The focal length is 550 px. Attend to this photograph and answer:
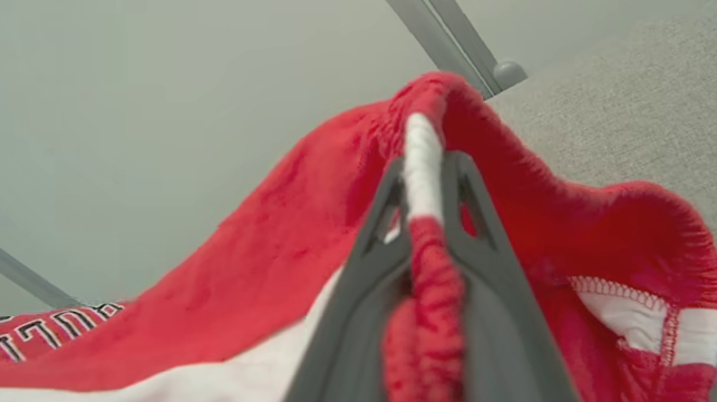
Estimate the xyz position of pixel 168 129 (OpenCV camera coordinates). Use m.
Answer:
(-0.298, -0.114, 0.891)

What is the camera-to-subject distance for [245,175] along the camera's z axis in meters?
0.927

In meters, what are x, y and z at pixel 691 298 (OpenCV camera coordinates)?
(0.104, 0.031, 0.168)

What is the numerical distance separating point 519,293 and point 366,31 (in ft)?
2.253

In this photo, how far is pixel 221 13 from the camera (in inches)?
29.08

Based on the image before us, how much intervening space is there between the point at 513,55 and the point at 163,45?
19.44 inches

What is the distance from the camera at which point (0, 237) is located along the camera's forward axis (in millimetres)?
1152

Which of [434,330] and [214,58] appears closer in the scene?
[434,330]

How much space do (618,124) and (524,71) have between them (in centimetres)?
45.3

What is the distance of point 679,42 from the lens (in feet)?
1.036

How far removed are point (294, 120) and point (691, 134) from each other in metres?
0.640

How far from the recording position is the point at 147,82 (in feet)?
2.747

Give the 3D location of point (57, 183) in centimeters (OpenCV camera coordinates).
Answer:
(-52.8, -3.4, 101.8)

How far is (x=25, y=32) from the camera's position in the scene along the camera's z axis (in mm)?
815

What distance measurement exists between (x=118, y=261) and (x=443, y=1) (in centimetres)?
82.4

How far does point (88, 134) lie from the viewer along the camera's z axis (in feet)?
3.044

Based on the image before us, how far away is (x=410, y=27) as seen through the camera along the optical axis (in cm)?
70.2

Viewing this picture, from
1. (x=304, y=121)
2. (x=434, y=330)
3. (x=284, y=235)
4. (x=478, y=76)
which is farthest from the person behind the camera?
(x=304, y=121)

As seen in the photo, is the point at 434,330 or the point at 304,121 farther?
the point at 304,121

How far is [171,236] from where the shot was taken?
1063mm

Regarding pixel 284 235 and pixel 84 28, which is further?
pixel 84 28

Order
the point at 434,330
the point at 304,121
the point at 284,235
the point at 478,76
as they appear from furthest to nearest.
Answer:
the point at 304,121, the point at 478,76, the point at 284,235, the point at 434,330

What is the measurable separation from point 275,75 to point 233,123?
118mm
